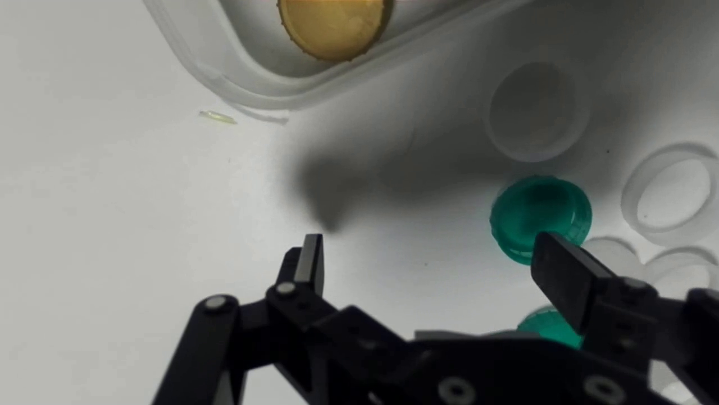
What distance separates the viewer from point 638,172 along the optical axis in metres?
0.166

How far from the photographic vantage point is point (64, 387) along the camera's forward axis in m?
0.210

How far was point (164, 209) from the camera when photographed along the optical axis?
17.3 centimetres

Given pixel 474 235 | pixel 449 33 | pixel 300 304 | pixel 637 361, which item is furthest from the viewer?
pixel 474 235

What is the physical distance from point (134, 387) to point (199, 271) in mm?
85

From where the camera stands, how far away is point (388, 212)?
0.173 meters

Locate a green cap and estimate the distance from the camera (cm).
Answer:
(528, 208), 16.9 cm

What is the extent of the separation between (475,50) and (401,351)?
0.389ft

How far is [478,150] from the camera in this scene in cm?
16.3

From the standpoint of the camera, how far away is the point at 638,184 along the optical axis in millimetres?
168

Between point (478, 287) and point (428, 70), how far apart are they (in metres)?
0.104

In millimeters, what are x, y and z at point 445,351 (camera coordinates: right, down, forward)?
(20, 33, 86)

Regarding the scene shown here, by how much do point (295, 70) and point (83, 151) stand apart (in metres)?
0.098

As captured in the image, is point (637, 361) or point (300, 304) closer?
point (637, 361)

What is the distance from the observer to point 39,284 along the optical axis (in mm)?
187

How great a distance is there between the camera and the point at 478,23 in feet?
0.479

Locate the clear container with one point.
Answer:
(252,92)

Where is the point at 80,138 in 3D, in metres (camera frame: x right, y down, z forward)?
(-0.115, -0.027, 0.162)

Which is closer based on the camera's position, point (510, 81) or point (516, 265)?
point (510, 81)
